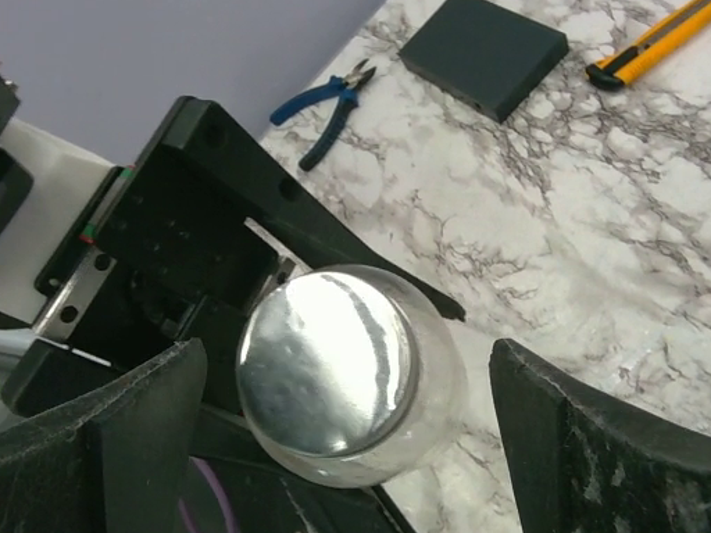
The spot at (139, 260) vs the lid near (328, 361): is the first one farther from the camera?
yes
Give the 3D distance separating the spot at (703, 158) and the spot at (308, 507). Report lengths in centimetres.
45.5cm
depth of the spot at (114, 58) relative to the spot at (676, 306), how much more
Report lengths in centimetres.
20.3cm
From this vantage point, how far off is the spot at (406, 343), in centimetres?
14.7cm
